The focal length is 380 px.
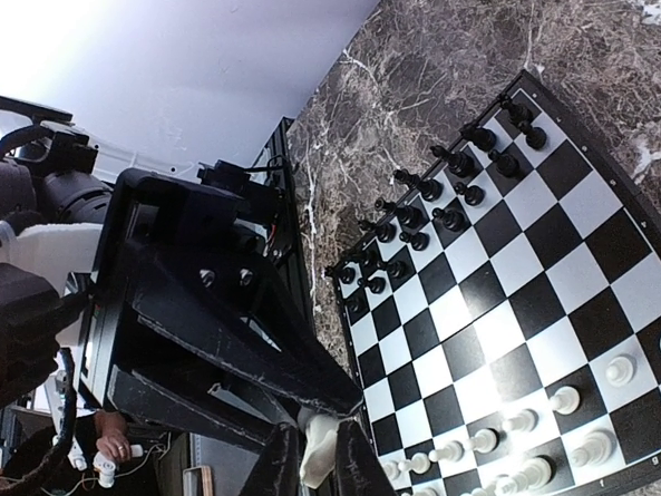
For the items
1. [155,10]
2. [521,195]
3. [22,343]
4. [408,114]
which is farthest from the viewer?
[155,10]

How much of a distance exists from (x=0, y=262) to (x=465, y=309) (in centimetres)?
26.4

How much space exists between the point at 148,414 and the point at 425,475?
0.21 m

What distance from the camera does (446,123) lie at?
13.40 inches

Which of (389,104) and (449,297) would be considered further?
(389,104)

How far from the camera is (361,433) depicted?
85mm

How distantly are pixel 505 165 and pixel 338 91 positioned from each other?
1.197ft

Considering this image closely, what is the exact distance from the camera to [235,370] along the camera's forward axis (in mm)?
106

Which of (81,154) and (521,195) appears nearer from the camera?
(81,154)

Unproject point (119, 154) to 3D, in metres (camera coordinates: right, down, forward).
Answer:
(-0.277, -0.123, 0.440)

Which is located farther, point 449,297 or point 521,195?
point 449,297

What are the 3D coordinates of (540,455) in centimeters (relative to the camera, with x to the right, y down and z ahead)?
(12.4, 12.1, 17.9)

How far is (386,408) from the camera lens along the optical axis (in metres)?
0.30

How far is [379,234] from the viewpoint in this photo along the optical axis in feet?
1.13

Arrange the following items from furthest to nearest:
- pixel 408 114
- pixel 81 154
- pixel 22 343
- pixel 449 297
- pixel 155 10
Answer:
pixel 155 10
pixel 408 114
pixel 449 297
pixel 81 154
pixel 22 343

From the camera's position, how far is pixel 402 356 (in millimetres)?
298

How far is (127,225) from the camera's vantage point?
123mm

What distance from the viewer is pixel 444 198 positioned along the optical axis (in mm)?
301

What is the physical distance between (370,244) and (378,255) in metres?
0.02

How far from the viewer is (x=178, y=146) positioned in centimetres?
74.1

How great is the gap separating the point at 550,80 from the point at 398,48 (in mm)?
241

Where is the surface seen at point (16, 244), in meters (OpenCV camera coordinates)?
(-0.096, -0.001, 0.089)

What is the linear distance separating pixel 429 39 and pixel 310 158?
257 mm
